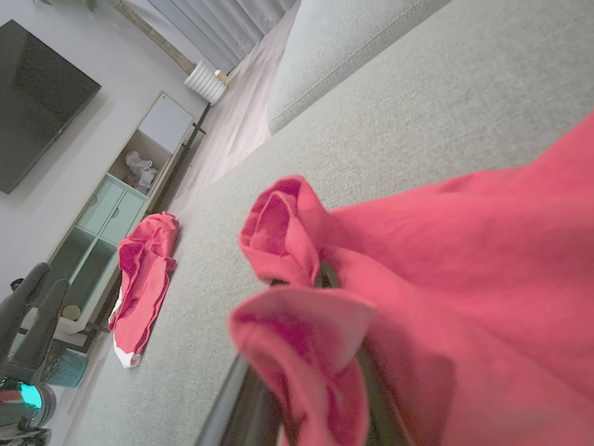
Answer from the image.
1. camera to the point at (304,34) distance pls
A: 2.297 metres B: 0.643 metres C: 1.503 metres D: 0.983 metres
B
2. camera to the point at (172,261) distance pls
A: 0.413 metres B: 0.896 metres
A
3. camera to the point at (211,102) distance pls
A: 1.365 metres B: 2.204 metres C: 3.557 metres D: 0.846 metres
C
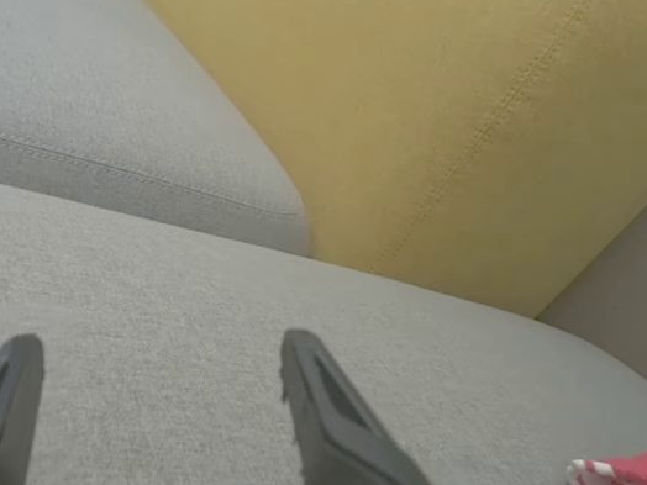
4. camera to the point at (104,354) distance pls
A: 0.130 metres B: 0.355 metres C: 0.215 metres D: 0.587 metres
C
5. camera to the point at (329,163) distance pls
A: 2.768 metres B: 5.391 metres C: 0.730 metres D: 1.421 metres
C
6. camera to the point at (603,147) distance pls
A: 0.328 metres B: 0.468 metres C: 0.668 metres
C
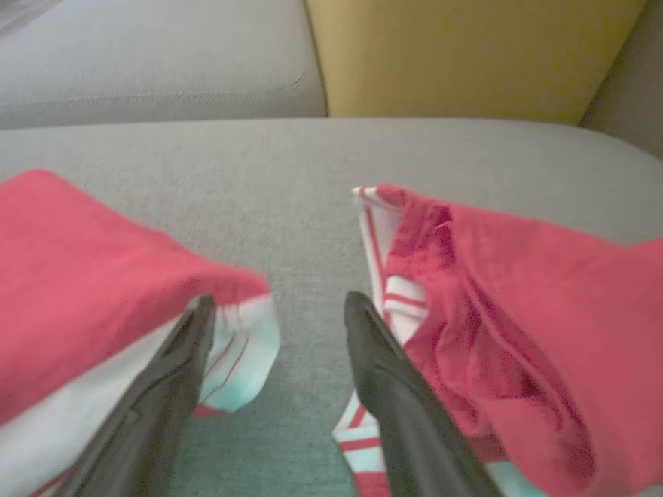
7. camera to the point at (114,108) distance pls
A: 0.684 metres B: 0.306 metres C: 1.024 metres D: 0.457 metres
D
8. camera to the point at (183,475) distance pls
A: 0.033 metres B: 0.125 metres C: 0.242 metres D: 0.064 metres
B
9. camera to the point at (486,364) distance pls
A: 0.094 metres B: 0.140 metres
B
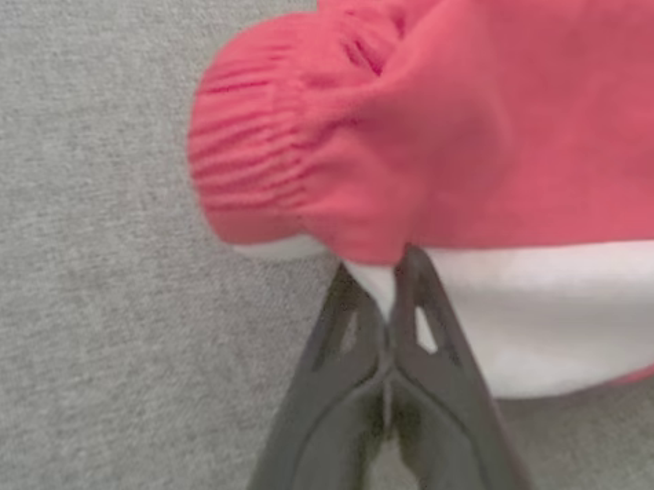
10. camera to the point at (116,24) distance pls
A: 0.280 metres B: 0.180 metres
B
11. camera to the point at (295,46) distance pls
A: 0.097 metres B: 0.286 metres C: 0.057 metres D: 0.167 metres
A
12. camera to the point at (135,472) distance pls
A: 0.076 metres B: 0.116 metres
B
